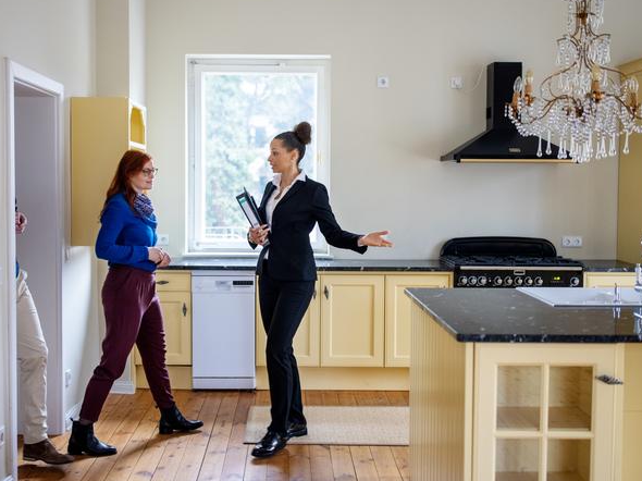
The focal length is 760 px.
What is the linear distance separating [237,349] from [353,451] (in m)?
1.31

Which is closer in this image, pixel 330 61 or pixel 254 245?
pixel 254 245

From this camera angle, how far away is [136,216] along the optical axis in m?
3.81

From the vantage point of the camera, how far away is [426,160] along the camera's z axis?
5467mm

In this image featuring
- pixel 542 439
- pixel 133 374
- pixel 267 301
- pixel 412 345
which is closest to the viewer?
pixel 542 439

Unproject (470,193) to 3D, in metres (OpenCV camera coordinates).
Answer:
(1.08, -0.34, 5.50)

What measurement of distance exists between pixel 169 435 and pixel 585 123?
105 inches

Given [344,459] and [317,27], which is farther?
[317,27]

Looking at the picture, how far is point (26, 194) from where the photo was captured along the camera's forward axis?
13.2ft

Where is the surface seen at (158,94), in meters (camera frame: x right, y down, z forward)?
(-1.15, -1.04, 5.39)

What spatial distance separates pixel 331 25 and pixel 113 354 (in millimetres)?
2857

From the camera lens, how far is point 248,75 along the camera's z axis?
551 centimetres

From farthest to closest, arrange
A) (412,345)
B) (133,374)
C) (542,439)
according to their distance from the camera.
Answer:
1. (133,374)
2. (412,345)
3. (542,439)

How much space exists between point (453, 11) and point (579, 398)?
362 cm

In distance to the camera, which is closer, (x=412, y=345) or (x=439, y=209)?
(x=412, y=345)

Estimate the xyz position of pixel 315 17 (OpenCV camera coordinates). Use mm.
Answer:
(-42, -1575, 5382)

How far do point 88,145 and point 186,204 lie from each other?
1.22 m

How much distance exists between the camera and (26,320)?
3573 mm

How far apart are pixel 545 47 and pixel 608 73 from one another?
1.59 ft

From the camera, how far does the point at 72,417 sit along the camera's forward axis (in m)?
4.31

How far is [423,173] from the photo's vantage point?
5.47m

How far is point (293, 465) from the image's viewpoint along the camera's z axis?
12.2ft

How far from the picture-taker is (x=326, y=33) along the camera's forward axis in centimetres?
539
